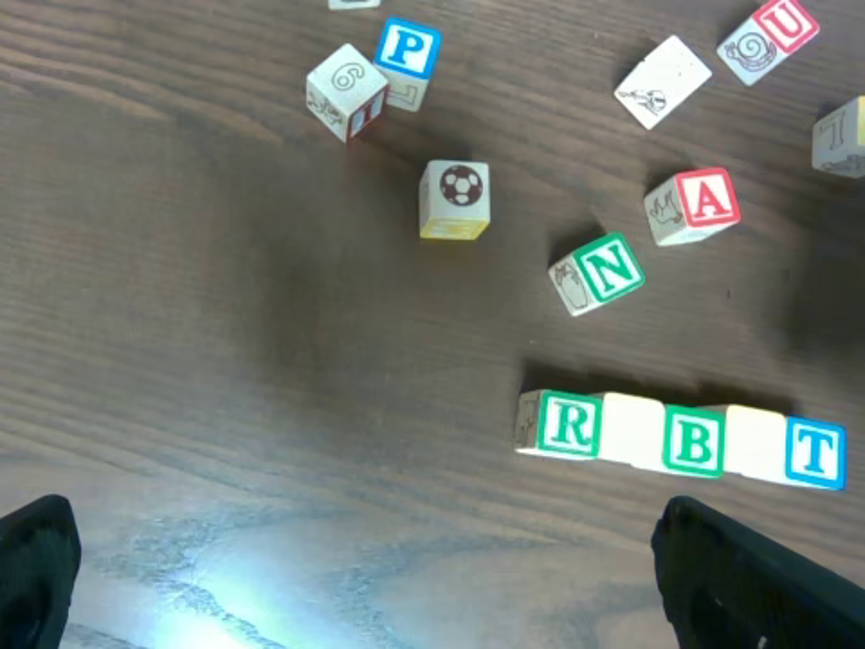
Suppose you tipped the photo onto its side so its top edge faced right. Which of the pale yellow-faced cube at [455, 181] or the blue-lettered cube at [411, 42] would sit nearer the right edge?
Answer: The blue-lettered cube
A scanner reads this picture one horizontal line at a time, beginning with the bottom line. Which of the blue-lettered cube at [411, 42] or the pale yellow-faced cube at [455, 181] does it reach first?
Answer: The pale yellow-faced cube
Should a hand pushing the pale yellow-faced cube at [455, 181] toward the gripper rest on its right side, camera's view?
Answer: Yes
